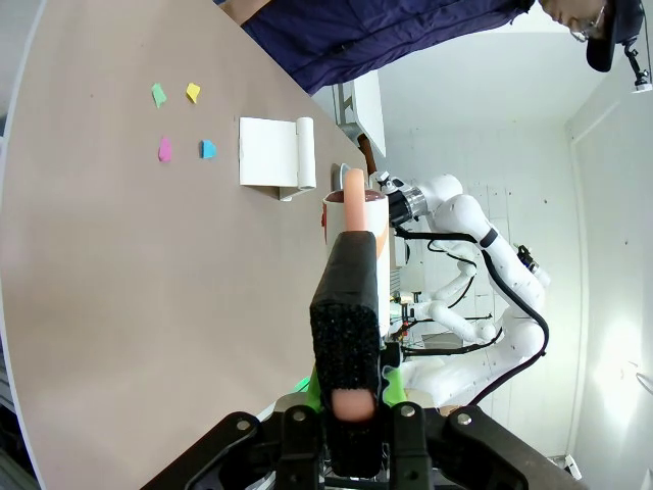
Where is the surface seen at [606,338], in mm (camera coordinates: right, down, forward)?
(2696, 846, 2783)

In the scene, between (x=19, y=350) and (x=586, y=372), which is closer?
(x=19, y=350)

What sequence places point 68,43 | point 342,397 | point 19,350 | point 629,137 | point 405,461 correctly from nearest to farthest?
point 405,461, point 342,397, point 19,350, point 68,43, point 629,137

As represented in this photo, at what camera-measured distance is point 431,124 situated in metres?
3.913

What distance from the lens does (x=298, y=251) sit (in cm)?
69.4

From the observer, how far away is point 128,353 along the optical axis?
299 mm

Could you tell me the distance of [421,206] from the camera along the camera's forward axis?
3.066ft

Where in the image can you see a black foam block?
(347,307)

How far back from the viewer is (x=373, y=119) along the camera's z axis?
1616 mm

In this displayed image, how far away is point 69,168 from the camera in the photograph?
248mm

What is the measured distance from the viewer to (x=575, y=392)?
3.299 m

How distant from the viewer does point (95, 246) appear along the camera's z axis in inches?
10.76

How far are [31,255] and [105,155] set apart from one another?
11.7cm

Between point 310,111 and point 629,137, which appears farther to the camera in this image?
point 629,137

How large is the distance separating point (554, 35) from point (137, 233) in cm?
311.1

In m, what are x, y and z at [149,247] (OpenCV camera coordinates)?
(-0.175, -0.003, 0.339)

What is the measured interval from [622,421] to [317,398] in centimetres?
369.0

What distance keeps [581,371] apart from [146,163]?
4.430 meters
